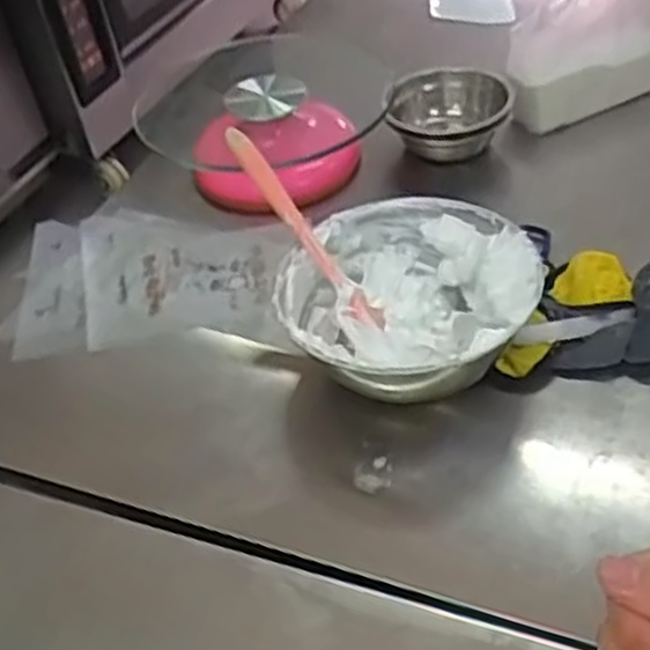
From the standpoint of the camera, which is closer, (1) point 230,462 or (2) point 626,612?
(2) point 626,612

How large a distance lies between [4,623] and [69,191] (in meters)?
1.692

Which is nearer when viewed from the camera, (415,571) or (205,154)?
(415,571)

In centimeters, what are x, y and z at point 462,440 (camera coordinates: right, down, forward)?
(11.9, 10.0, 74.3)

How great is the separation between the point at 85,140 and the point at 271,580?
1711 mm

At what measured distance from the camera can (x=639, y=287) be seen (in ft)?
2.469

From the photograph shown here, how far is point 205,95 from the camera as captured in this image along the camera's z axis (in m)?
2.105

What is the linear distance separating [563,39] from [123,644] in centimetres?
73.1

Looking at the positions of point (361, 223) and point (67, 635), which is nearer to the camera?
point (67, 635)

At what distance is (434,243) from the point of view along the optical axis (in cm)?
80.9

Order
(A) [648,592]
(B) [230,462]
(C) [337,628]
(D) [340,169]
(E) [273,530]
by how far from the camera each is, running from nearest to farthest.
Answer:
(A) [648,592], (C) [337,628], (E) [273,530], (B) [230,462], (D) [340,169]

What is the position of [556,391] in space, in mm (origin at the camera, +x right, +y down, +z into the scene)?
(201, 58, 739)

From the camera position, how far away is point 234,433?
0.769m

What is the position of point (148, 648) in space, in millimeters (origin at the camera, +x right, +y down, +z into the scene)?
(-124, 230, 628)

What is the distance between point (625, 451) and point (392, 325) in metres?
0.226

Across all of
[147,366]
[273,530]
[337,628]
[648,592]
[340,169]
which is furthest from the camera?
[340,169]

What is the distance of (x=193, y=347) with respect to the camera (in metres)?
0.836

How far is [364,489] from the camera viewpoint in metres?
0.699

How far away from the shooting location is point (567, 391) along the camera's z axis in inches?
29.02

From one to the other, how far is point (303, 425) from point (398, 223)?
0.680 ft

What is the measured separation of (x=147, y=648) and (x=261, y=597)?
8.6 cm

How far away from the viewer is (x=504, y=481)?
0.709 meters

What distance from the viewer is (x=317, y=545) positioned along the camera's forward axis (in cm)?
66.9
